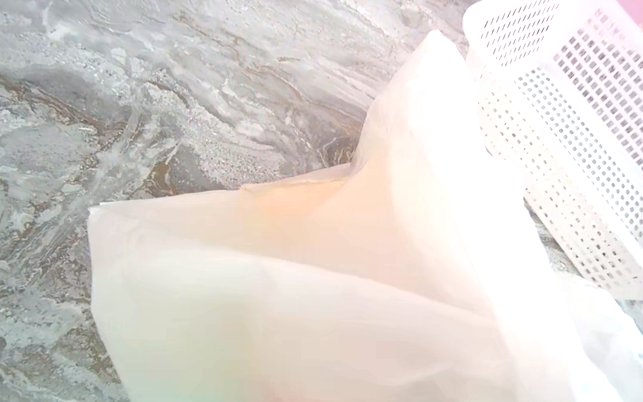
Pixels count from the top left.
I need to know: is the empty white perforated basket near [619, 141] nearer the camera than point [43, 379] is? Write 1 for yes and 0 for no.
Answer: 0
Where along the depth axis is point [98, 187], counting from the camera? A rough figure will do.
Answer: 36 centimeters, roughly.
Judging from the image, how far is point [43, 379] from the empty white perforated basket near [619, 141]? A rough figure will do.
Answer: Roughly 64 centimeters.
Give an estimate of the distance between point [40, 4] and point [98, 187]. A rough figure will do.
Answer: Approximately 17 centimeters.
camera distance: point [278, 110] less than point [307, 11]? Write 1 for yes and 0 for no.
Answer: 1
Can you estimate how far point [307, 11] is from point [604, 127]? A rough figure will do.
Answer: 41 centimeters or so.
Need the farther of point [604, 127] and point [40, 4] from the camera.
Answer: That would be point [604, 127].
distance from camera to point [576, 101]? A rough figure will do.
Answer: That's 51 centimeters.
